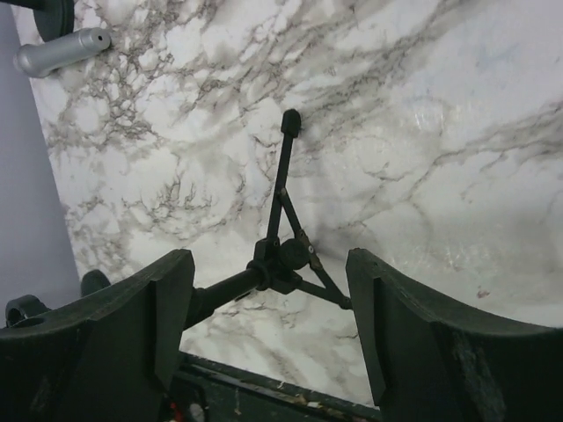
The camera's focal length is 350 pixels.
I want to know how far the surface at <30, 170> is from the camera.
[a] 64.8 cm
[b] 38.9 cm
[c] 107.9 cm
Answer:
[a] 64.8 cm
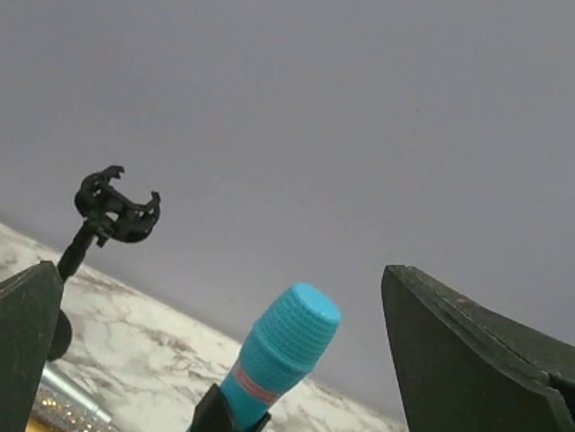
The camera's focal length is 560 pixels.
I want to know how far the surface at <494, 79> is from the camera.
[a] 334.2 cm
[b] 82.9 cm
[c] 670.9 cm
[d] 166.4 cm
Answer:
[b] 82.9 cm
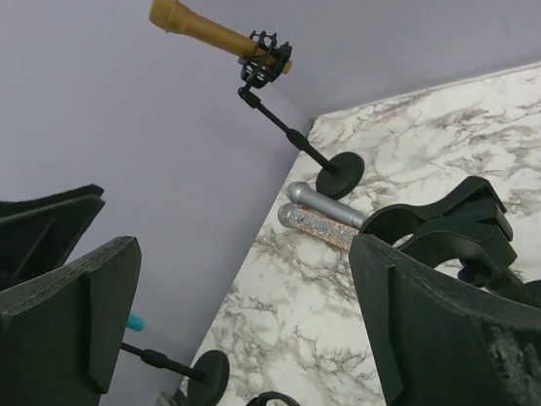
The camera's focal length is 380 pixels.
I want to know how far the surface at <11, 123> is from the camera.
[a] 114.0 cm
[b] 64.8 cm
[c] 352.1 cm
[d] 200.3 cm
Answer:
[b] 64.8 cm
